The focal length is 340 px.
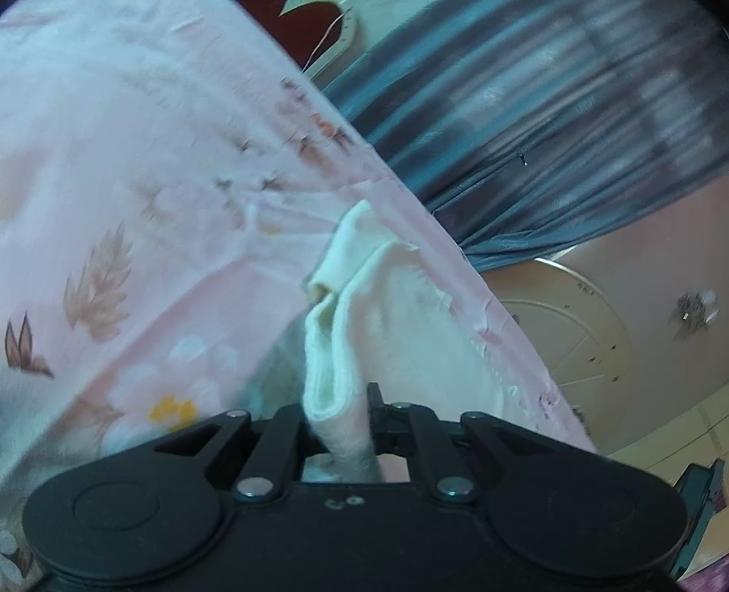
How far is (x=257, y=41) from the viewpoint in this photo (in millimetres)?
348

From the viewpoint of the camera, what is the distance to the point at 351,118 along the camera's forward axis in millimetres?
1370

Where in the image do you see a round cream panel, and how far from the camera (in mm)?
[569, 328], 1656 mm

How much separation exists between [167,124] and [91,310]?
14.1cm

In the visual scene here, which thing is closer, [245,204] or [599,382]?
[245,204]

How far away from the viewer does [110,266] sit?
0.11m

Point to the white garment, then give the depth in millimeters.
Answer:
(364, 296), 199 millimeters

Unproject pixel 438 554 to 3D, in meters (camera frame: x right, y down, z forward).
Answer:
(0.013, 0.040, 0.043)

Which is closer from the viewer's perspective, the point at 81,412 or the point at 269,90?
the point at 81,412

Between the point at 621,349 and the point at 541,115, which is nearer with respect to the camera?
the point at 541,115

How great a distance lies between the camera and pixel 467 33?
1050mm

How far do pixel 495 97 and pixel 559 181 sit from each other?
1.621 ft

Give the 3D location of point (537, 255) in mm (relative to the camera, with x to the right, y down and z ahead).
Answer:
(871, -257, 1462)

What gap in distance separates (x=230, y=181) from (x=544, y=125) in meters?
1.52

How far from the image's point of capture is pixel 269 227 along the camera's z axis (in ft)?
0.66

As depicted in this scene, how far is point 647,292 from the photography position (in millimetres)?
1428

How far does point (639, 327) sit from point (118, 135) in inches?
91.81

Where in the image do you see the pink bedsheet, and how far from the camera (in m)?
(136, 181), 0.132 m

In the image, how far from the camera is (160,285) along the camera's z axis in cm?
12.2

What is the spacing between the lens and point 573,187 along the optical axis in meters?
1.31
